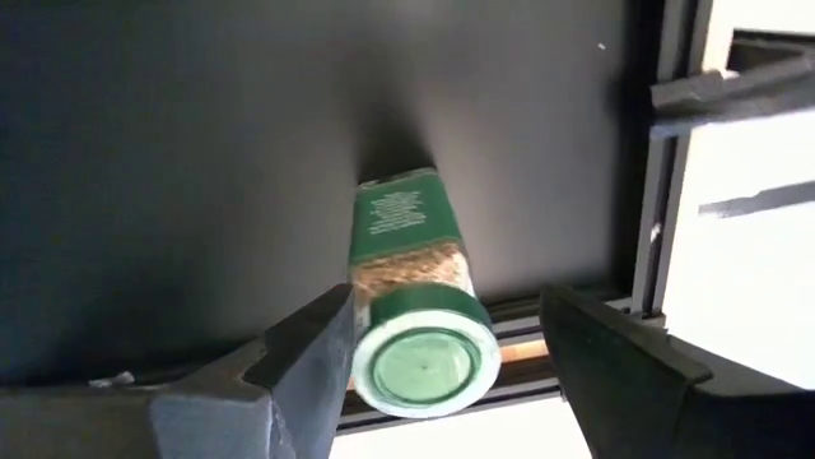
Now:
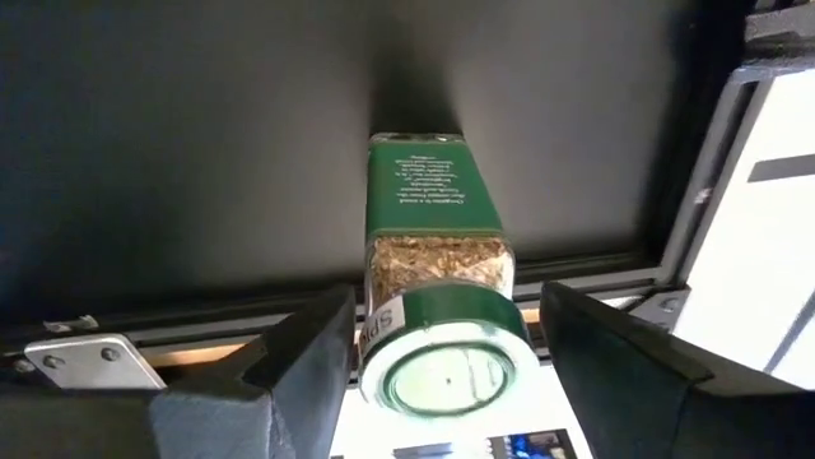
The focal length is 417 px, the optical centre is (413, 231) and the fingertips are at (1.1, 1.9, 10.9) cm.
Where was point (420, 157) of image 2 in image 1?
[393, 194]
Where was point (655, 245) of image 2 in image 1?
[626, 278]
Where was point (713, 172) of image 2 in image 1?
[660, 211]
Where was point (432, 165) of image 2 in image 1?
[402, 198]
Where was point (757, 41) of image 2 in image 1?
[663, 106]
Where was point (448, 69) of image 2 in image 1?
[422, 118]
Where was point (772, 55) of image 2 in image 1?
[677, 116]
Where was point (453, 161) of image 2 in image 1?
[421, 190]
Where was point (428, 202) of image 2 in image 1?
[395, 228]
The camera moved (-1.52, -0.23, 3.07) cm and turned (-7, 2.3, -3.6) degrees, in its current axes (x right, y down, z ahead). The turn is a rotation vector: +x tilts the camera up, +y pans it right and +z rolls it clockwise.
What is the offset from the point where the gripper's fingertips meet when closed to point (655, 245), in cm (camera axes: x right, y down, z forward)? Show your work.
Match in image 1: (626, 278)
Lens distortion: small
Without the rotation = (626, 278) rotated by (7, -2.3, 3.6) degrees = (602, 239)
Disparity in x = 602 - 655 = -53 px
Pixels from centre = 602 - 413 = 189 px
Depth = (focal length · move right - pixels from centre · move ahead) / disparity = (417 · (-1.52) - 189 · 3.07) / (-53) = (-633.84 - 580.23) / (-53) = -1214.07 / (-53) = 22.9 cm
Right of the camera ≈ 13.5 cm
Down from the camera ≈ 0.8 cm
From the fingertips = (right, down, depth) - fingertips = (13.5, 0.8, 22.9) - (1.1, 1.9, 10.9) = (12.4, -1.1, 12.0) cm
If I closed now, would that point be between the fingertips? no
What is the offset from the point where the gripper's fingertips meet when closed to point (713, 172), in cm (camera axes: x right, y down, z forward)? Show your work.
Match in image 1: (660, 211)
Lens distortion: small
Without the rotation = (660, 211) rotated by (7, -2.3, 3.6) degrees = (643, 175)
Disparity in x = 643 - 713 = -70 px
Pixels from centre = 643 - 413 = 230 px
Depth = (focal length · move right - pixels from centre · move ahead) / disparity = (417 · (-1.52) - 230 · 3.07) / (-70) = (-633.84 - 706.1) / (-70) = -1339.94 / (-70) = 19.1 cm
Right of the camera ≈ 14.0 cm
Down from the camera ≈ -2.7 cm
From the fingertips = (right, down, depth) - fingertips = (14.0, -2.7, 19.1) - (1.1, 1.9, 10.9) = (12.9, -4.6, 8.2) cm
If I closed now, would that point be between the fingertips? no
